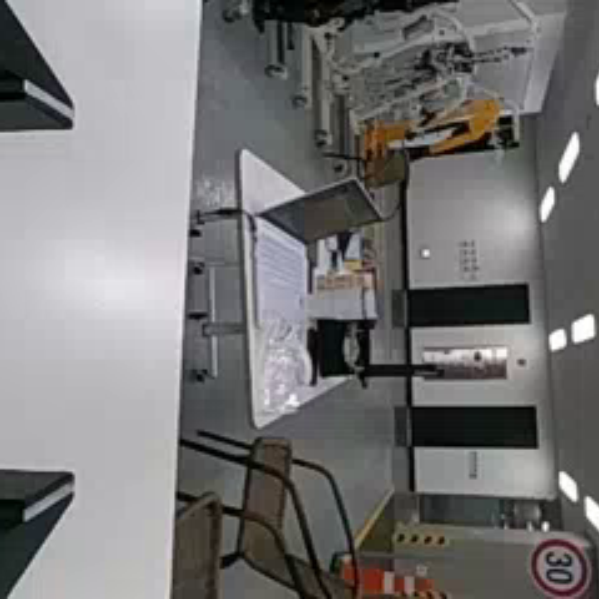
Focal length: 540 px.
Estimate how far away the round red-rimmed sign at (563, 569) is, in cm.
396.0
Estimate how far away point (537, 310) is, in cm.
931.5
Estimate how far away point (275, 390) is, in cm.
122.4
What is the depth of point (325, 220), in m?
1.32
